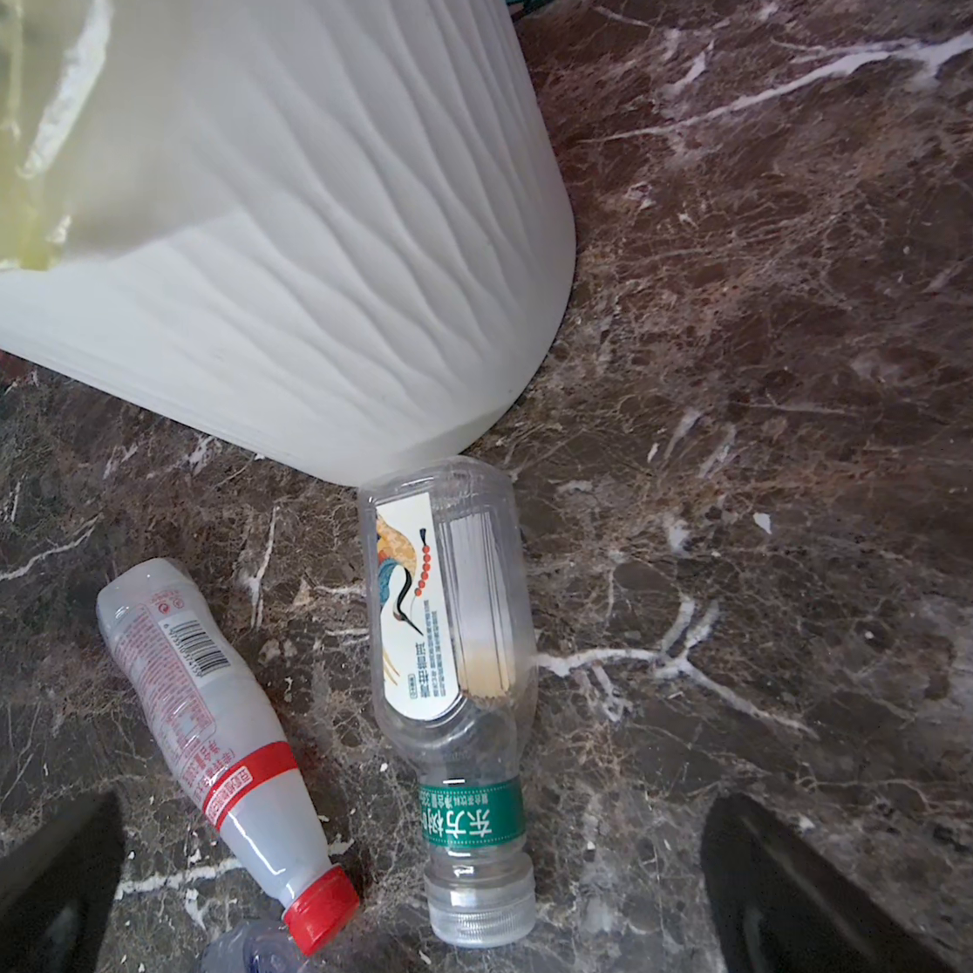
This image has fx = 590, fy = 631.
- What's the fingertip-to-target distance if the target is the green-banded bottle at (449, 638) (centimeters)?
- Approximately 11.9 centimeters.
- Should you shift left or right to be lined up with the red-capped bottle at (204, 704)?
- left
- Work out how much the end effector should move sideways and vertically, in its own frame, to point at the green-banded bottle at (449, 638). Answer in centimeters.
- It's 1.4 centimeters right and 5.3 centimeters down in the gripper's frame.
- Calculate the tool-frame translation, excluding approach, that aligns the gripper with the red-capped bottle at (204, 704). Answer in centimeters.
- To line the gripper up with the red-capped bottle at (204, 704) in its own frame, it should move 10.0 centimeters left and 12.6 centimeters down.
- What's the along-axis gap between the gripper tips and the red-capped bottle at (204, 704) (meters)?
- Close to 0.147 meters.
